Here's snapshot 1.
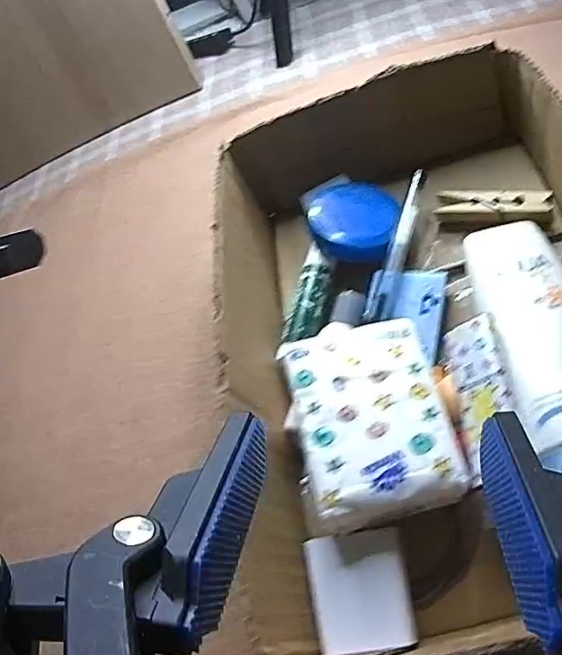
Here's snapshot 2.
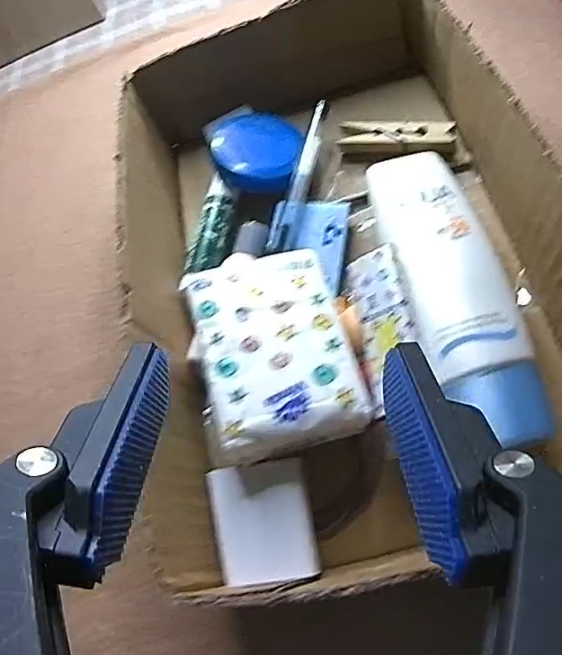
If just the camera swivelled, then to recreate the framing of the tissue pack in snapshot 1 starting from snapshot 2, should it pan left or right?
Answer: Left
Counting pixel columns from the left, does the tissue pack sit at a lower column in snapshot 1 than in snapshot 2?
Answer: No
